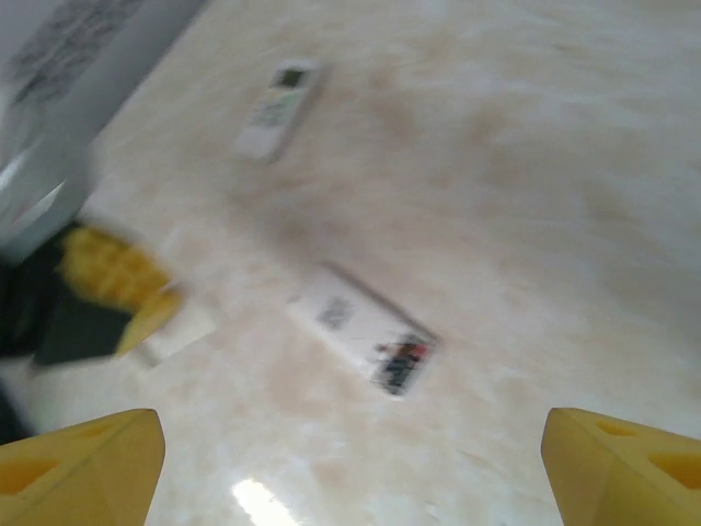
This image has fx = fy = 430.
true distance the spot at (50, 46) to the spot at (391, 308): 585 mm.
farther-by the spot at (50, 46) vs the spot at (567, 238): 240 mm.
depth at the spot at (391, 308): 357 mm.
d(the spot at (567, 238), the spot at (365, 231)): 167 mm.
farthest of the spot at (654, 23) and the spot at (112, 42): The spot at (112, 42).
